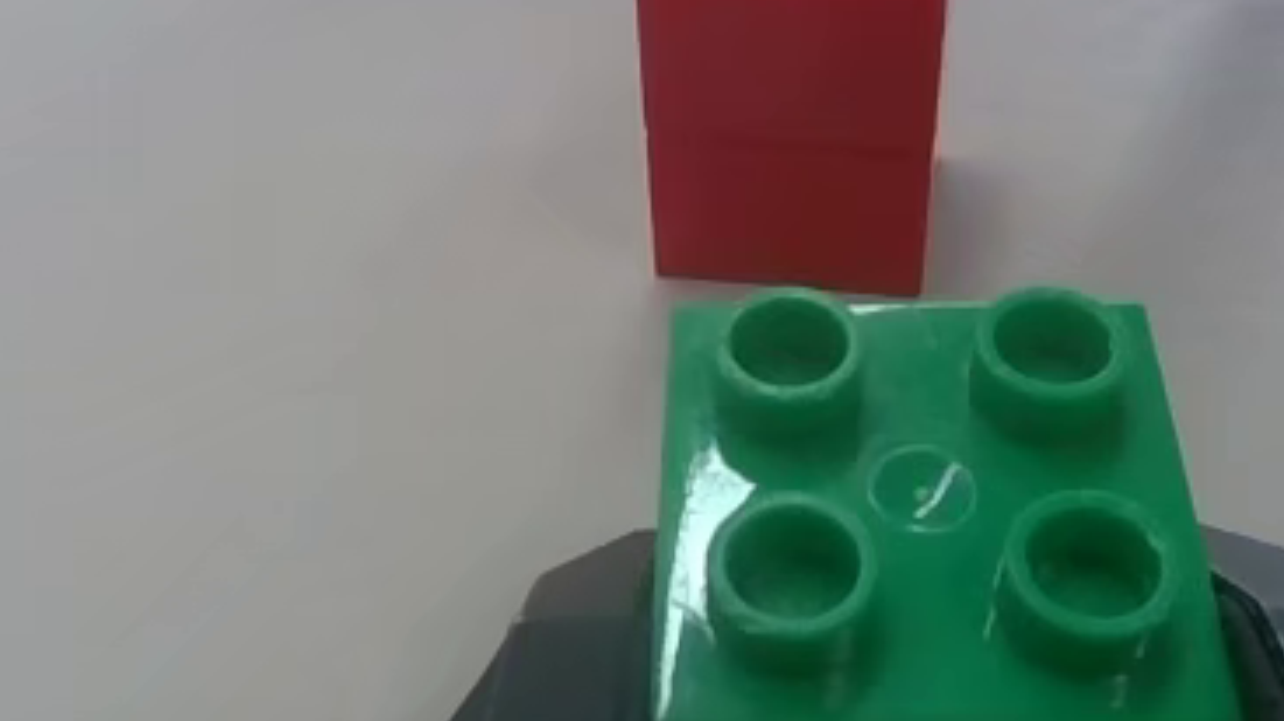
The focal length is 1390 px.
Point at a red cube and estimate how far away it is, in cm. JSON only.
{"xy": [795, 64], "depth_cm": 14.3}
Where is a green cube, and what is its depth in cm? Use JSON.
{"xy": [932, 586], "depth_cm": 7.7}
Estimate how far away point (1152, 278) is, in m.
0.162
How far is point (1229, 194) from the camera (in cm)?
17.4
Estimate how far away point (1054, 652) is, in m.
0.072
